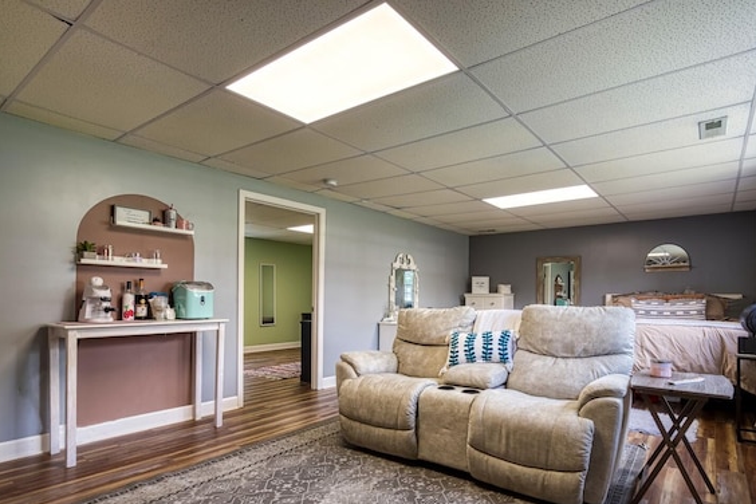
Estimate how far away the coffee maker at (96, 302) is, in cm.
301.2
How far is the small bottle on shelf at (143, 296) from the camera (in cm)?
333.2
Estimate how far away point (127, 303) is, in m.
3.22
